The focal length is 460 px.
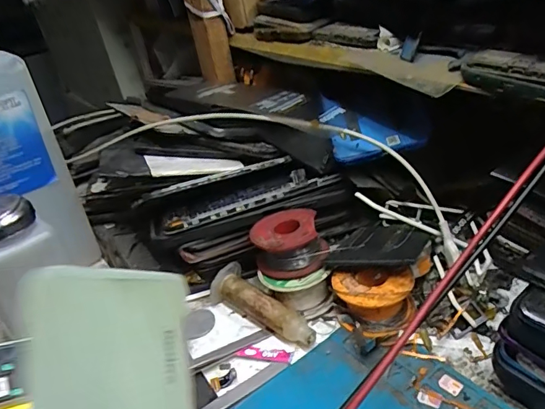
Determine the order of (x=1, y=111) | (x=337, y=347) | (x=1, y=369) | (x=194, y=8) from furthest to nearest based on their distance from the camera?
(x=194, y=8) → (x=1, y=111) → (x=337, y=347) → (x=1, y=369)

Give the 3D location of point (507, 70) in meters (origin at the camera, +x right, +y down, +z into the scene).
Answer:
(0.130, -0.074, 0.247)

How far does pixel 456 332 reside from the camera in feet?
0.944

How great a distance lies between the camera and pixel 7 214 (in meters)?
0.305

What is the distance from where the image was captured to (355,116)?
370 mm

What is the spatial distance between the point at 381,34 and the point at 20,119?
273mm

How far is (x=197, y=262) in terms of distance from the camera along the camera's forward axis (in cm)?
34.6

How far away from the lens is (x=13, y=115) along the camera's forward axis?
0.350 meters

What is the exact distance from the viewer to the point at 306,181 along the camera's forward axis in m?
0.364

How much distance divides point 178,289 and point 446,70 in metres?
0.224

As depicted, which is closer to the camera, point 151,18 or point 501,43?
point 501,43

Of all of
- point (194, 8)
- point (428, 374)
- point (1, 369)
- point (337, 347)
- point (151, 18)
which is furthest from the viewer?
point (151, 18)

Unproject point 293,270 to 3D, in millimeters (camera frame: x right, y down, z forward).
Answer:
(14, 45, 317)

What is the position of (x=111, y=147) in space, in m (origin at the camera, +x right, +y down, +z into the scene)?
(-0.142, -0.051, 0.422)

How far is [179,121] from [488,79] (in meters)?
0.251

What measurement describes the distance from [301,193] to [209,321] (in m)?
0.118

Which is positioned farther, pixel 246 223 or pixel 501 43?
pixel 246 223

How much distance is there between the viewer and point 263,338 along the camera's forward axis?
310mm

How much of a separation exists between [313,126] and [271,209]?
0.070 m

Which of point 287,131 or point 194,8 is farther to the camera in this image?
point 194,8

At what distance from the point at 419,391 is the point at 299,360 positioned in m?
0.075

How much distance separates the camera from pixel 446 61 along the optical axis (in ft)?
0.953

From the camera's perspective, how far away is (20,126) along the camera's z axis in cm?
35.6
